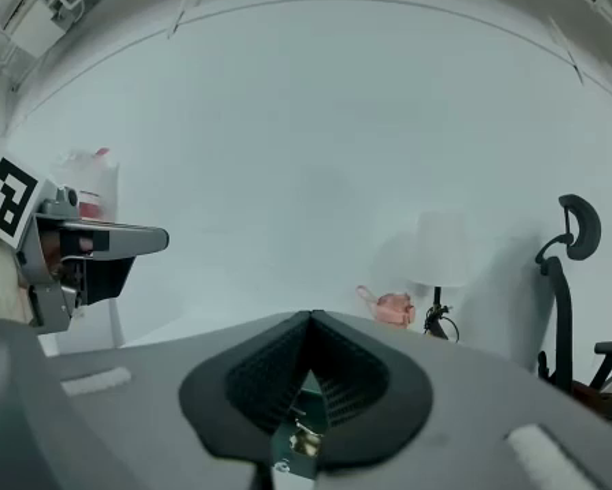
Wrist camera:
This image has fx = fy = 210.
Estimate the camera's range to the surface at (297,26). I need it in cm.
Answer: The camera is 58.8 cm from the surface at (297,26).
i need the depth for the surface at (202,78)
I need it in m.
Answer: The camera is 0.648 m from the surface at (202,78).
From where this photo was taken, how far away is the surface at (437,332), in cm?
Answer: Its depth is about 46.0 cm.
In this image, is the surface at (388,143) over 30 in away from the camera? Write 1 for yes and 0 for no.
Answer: 0
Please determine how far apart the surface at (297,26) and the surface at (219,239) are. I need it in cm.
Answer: 94.7 cm or so.
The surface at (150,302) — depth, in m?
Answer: Approximately 0.715 m.
